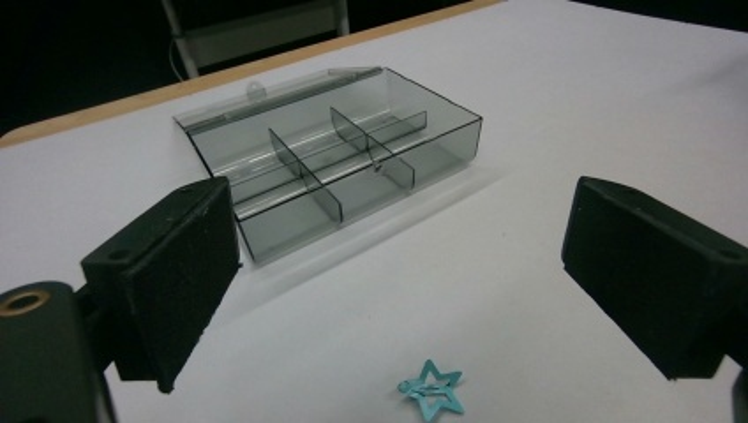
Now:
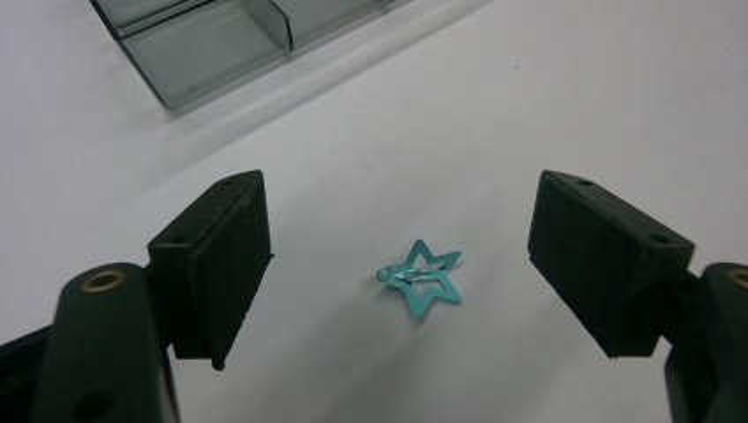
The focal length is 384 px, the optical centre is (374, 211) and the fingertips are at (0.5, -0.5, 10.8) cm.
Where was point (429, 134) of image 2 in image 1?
[439, 282]
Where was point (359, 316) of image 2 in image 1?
[383, 421]
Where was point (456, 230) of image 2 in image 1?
[458, 355]
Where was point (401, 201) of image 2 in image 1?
[417, 332]
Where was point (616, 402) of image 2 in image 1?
out of view
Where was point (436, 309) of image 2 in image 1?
[443, 418]
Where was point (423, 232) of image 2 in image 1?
[434, 356]
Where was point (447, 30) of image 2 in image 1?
[452, 208]
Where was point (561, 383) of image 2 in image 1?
out of view
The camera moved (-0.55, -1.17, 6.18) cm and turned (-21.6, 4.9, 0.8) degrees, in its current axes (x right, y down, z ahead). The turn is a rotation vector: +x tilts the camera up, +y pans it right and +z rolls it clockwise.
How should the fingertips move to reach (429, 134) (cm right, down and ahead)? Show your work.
Match in image 1: (439, 282)
Lens distortion: small
Corrected for the turn = (439, 282) rotated by (21.6, -4.9, -0.8) degrees = (405, 135)
Shift in x = 405 - 429 = -24 px
Pixels from centre = 405 - 374 = 31 px
Depth = (focal length * move right - pixels from centre * move ahead) / shift = (384 * (-0.55) - 31 * 6.18) / (-24) = (-211.2 - 191.58) / (-24) = -402.78 / (-24) = 16.8 cm
Right of the camera = (x - centre x) * depth / focal length = (429 - 374) * 16.8 / 384 = 2.4 cm
Down from the camera = (y - centre y) * depth / focal length = (134 - 211) * 16.8 / 384 = -3.4 cm
Offset = (right, down, depth) - fingertips = (2.4, -3.4, 16.8) - (0.5, -0.5, 10.8) = (1.9, -2.9, 6.0) cm
Between the fingers? no
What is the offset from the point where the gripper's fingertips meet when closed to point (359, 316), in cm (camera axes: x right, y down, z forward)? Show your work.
Match in image 1: (383, 421)
Lens distortion: small
Corrected for the turn = (383, 421) rotated by (21.6, -4.9, -0.8) degrees = (352, 259)
Shift in y = 259 - 316 = -57 px
Pixels from centre = 259 - 211 = 48 px
Depth = (focal length * move down - pixels from centre * move ahead) / shift = (384 * (-1.17) - 48 * 6.18) / (-57) = (-449.28 - 296.64) / (-57) = -745.92 / (-57) = 13.1 cm
Right of the camera = (x - centre x) * depth / focal length = (359 - 374) * 13.1 / 384 = -0.5 cm
Down from the camera = (y - centre y) * depth / focal length = (316 - 211) * 13.1 / 384 = 3.6 cm
Offset = (right, down, depth) - fingertips = (-0.5, 3.6, 13.1) - (0.5, -0.5, 10.8) = (-1.0, 4.1, 2.3) cm
Between the fingers? no
